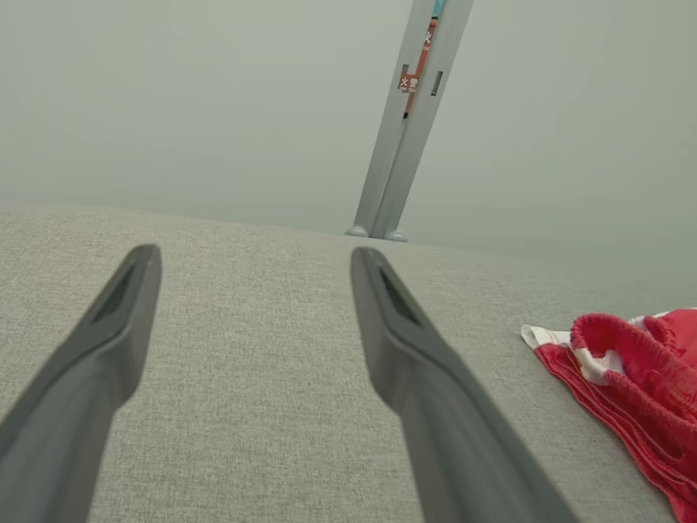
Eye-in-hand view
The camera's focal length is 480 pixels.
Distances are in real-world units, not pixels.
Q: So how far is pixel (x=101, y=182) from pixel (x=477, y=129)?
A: 582 millimetres
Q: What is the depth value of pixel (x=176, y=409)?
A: 243 millimetres
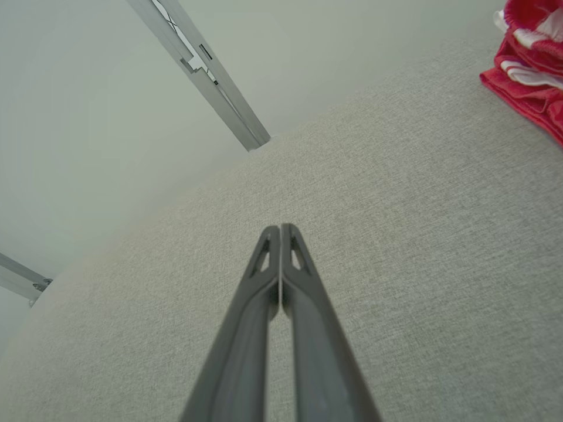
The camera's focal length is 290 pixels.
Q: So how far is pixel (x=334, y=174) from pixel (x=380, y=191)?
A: 58 millimetres
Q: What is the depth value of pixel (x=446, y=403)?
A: 142 millimetres
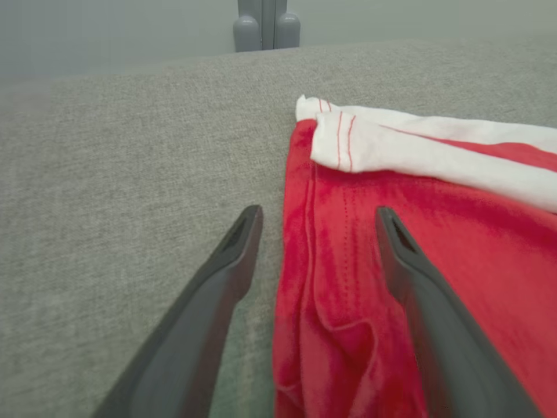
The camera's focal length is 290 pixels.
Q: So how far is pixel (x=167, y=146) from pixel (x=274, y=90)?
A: 66 millimetres
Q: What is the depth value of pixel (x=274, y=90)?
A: 159 millimetres
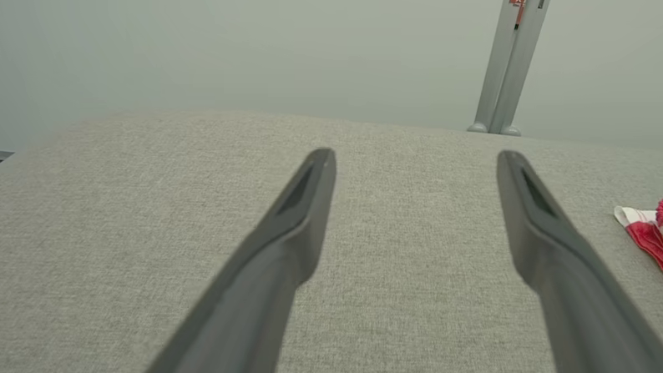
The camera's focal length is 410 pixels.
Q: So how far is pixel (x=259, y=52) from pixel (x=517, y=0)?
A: 444 millimetres
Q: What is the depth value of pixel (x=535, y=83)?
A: 683 millimetres
